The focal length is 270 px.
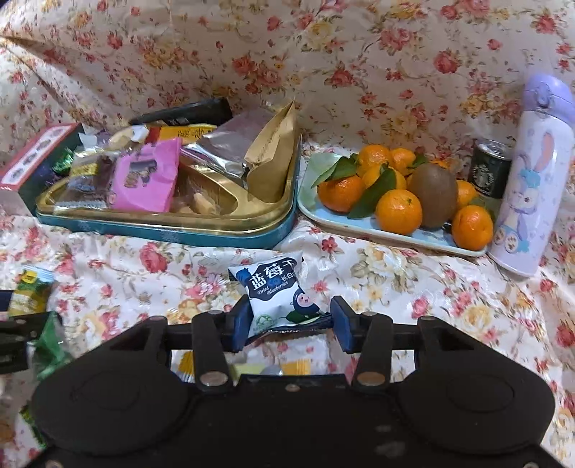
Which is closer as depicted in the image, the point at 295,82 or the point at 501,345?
the point at 501,345

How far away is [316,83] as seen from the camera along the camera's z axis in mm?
258

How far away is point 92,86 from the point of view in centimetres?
27.4

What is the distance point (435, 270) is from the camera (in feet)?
0.59

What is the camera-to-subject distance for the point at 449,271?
0.586 ft

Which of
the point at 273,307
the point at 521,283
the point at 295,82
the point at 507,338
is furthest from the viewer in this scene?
the point at 295,82

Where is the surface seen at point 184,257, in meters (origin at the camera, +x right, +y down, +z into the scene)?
(-0.081, 0.015, 0.186)

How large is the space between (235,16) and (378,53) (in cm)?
14.8

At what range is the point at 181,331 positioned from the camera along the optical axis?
83 mm

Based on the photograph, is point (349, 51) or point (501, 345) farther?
point (349, 51)

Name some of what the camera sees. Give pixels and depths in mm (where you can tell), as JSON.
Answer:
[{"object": "dark can", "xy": [491, 169], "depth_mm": 218}, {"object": "kiwi", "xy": [435, 196], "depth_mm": 212}, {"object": "lilac bottle", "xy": [532, 176]}]

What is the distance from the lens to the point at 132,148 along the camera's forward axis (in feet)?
0.74

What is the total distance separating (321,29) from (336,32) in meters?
0.02

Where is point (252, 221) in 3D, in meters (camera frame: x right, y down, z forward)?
(-0.030, -0.011, 0.193)

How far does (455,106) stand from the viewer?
22.6 centimetres

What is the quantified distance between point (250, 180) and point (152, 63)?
0.756 feet

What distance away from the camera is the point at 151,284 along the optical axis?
0.17 m

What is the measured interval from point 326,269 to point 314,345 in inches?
2.24
